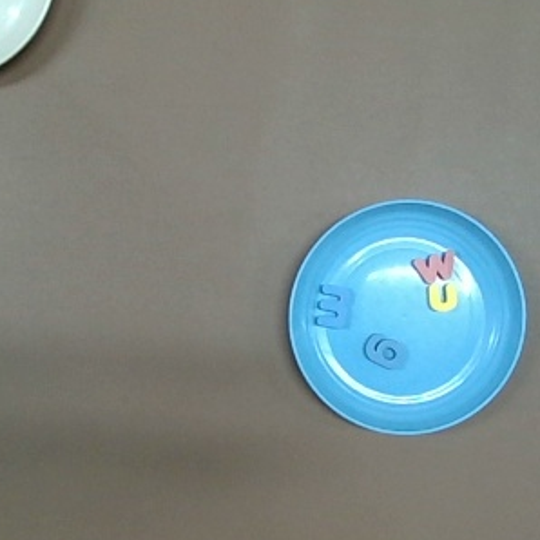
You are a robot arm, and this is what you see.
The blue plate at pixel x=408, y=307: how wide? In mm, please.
197 mm
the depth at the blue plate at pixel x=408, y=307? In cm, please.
60.5 cm
